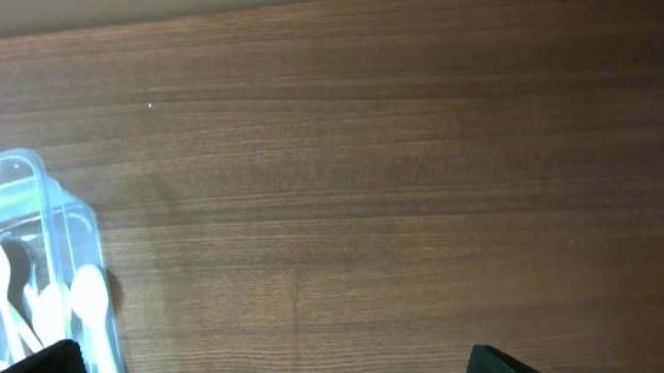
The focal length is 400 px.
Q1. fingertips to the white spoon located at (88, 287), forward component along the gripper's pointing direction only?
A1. Close to 21.3 centimetres.

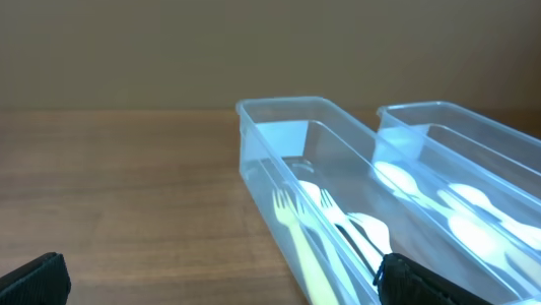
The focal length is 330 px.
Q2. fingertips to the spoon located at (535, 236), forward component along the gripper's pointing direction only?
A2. Close to 20.9 centimetres.

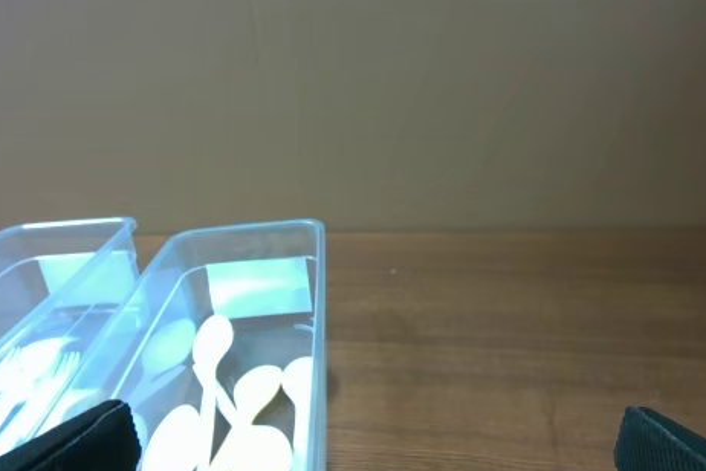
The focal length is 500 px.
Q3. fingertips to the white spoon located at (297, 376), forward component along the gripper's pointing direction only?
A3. Close to 22.9 centimetres.

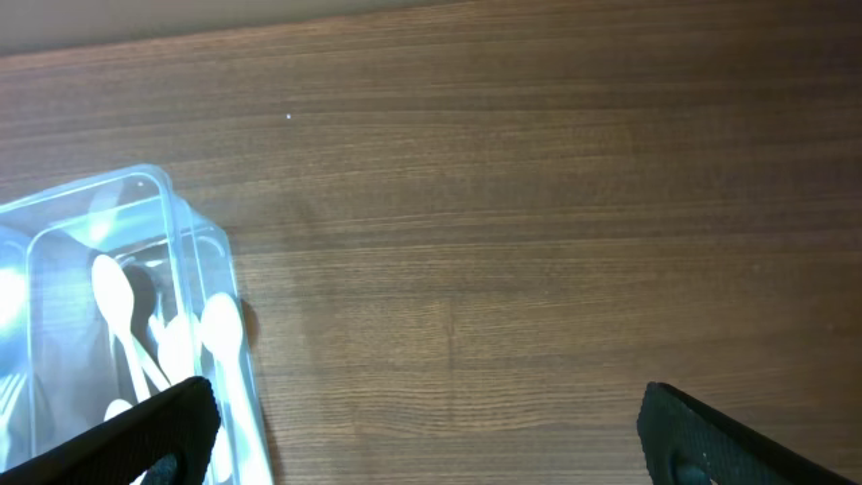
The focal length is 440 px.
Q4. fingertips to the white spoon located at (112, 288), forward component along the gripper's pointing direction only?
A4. Close to 22.4 centimetres.

